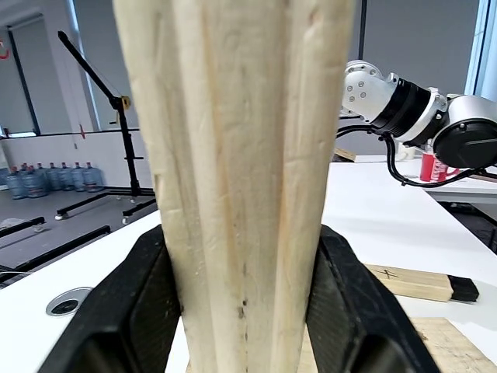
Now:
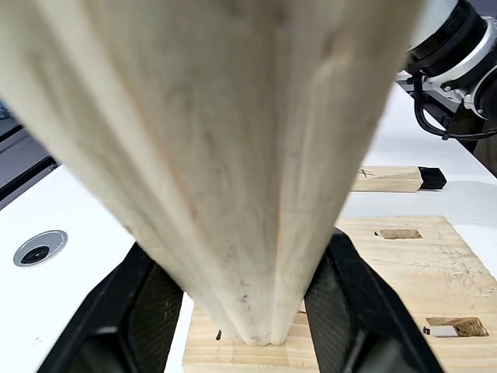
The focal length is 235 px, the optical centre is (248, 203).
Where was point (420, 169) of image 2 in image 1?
[449, 277]
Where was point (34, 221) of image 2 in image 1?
[75, 276]
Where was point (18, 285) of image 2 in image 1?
[40, 332]
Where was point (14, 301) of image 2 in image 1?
[31, 347]
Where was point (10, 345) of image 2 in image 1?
out of view
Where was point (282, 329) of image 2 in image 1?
out of view
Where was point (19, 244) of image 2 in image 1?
[55, 295]
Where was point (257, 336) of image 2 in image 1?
out of view
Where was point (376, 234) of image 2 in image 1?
hidden
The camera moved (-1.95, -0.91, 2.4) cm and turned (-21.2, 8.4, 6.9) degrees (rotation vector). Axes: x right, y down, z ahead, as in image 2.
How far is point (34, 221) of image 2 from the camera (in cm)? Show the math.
In image 1: (75, 276)
Lens distortion: small
With the camera's turn undone = (75, 276) rotated by (21.2, -8.4, -6.9) degrees = (35, 214)
Shift in y = 214 - 221 = -7 px, too small to triangulate
Depth by eye ≈ 32.4 cm
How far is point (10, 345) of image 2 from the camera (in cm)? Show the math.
In image 1: out of view, so can't triangulate
Depth by eye ≈ 19.9 cm
